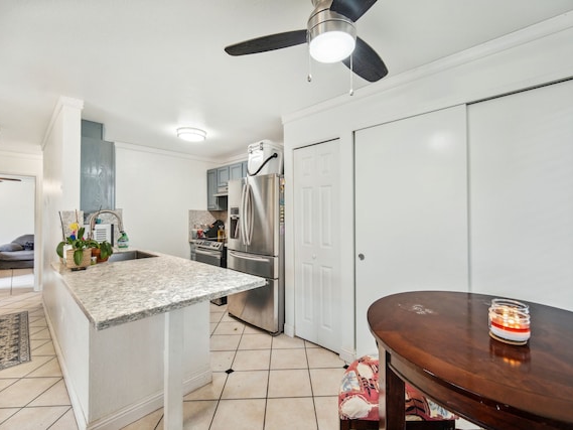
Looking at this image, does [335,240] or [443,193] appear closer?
[443,193]

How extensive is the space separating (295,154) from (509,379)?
7.74ft

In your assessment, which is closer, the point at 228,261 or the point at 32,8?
the point at 32,8

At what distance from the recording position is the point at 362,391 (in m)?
1.03

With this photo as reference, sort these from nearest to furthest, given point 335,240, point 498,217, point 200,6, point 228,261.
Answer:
point 200,6
point 498,217
point 335,240
point 228,261

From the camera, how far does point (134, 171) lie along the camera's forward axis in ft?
12.6

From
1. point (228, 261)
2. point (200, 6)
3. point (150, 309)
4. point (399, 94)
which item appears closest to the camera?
point (150, 309)

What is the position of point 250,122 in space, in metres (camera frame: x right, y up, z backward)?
(-0.41, 1.08, -2.91)

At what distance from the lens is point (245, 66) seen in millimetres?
1805

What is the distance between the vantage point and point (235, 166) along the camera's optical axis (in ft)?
13.4

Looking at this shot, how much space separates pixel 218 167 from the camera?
4.49 meters

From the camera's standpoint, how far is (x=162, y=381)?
1.73 metres

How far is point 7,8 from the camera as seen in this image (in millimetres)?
1337

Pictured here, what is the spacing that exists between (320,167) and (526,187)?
152cm

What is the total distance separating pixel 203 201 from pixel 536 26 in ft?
14.8

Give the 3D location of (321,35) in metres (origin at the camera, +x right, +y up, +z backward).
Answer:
(0.15, 0.76, -1.05)

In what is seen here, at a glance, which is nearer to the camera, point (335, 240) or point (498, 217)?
point (498, 217)

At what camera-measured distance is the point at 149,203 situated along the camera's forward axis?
13.1ft

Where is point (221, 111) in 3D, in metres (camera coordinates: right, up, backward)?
(-0.67, 1.07, -2.58)

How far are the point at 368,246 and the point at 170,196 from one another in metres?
3.45

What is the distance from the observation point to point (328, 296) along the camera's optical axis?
7.83 ft

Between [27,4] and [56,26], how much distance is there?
14 centimetres

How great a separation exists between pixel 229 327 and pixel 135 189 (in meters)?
2.54
